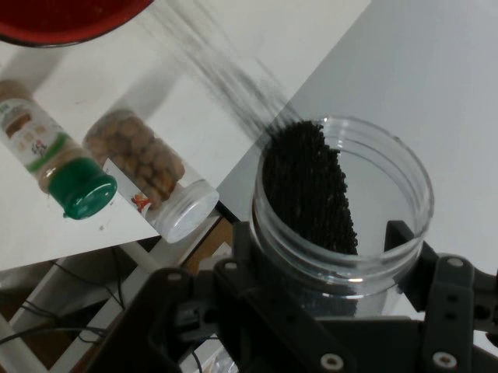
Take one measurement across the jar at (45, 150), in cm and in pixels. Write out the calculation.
Physical size ≈ 3.3 cm
Edge pixels: (26, 168), (65, 132)
Size in pixels = √((65 − 26)² + (168 − 132)²) = 53 px
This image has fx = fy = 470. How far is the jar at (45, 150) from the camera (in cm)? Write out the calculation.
Depth = focal length × physical size ÷ size in pixels = 470 × 3.3 ÷ 53 = 29.3 cm
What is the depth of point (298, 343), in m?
0.097
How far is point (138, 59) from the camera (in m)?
0.408
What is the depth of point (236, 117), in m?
0.685
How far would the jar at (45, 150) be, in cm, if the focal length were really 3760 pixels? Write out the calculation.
Depth = focal length × physical size ÷ size in pixels = 3760 × 3.3 ÷ 53 = 234.1 cm
